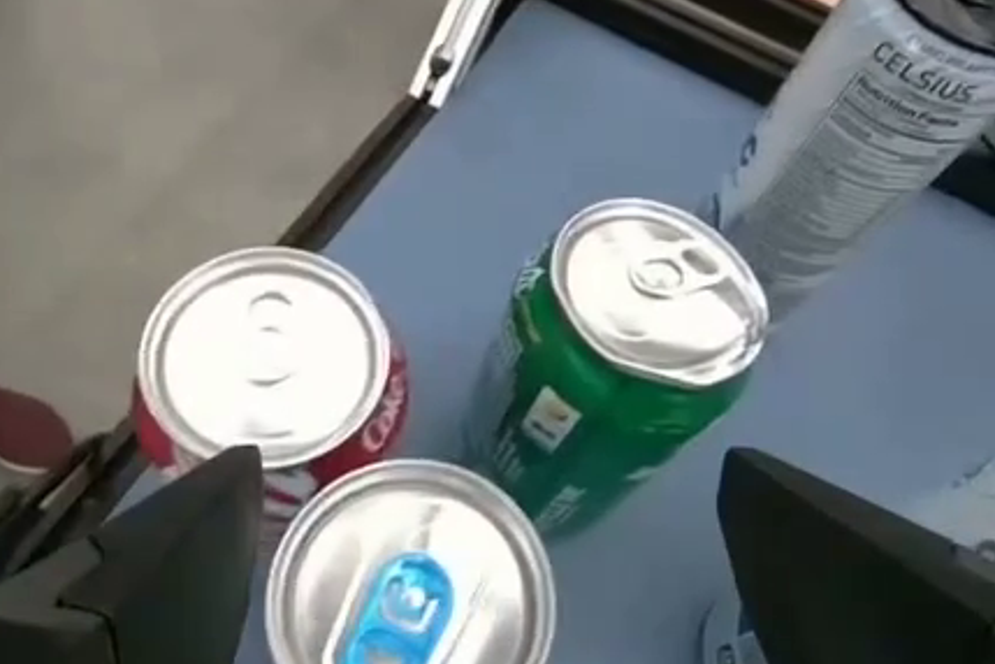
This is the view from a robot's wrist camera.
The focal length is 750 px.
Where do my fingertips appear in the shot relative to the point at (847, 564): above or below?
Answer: Above
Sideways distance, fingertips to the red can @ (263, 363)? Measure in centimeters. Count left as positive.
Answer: +4.5
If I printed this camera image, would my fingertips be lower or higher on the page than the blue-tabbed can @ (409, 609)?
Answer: Higher
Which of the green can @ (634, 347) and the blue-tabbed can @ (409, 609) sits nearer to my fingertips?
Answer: blue-tabbed can
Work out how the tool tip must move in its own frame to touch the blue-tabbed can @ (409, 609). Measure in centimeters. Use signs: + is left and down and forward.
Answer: +1.4, +3.3, +1.3
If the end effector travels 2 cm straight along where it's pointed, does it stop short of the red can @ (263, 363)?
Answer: Yes
